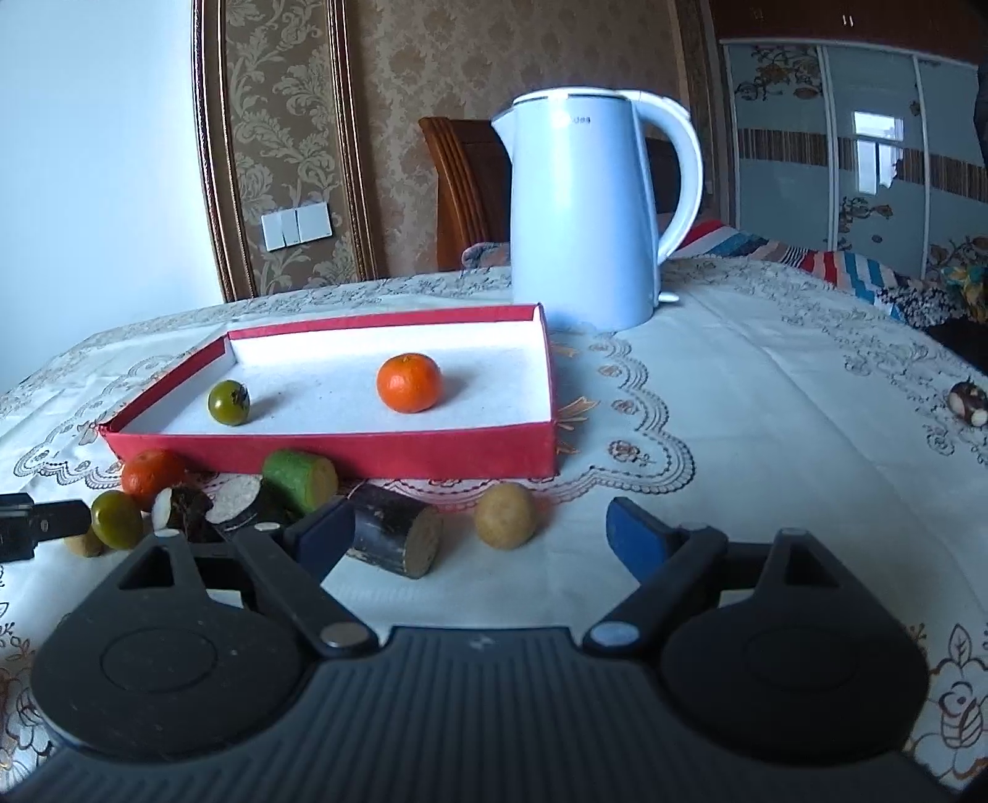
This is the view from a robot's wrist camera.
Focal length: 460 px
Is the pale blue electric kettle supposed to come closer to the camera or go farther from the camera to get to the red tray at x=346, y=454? closer
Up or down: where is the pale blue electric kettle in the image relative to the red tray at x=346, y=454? up
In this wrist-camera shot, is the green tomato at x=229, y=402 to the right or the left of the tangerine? left
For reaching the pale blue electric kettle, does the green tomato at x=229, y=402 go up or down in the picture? up
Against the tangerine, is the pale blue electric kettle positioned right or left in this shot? right
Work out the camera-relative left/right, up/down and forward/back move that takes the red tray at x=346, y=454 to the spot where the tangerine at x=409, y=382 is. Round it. 1 inch to the right; 2 inches up; 2 inches forward
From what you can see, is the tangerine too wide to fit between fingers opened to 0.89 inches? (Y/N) Y
